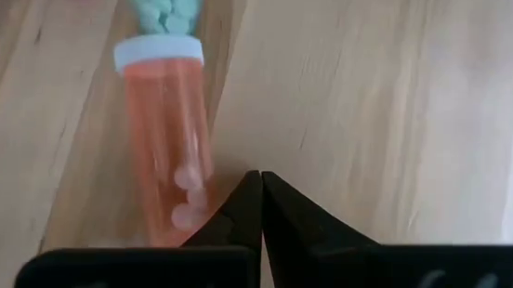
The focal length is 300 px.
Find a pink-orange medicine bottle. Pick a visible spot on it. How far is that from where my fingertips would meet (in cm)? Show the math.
Where the fingertips would meet: at (265, 183), depth ~ 10.9 cm
Pink-orange medicine bottle: at (158, 58), depth ~ 9.4 cm
Ahead = object depth - fingertip depth = 9.4 - 10.9 = -1.5 cm
Right of the fingertips ~ -3.5 cm
Down from the fingertips ~ -4.1 cm
Straight-line distance = sqrt(ahead**2 + right**2 + down**2) = sqrt((-1.5)**2 + (-3.5)**2 + (-4.1)**2) = 5.6 cm
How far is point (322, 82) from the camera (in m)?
0.117
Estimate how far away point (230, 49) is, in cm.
11.0
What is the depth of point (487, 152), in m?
0.130
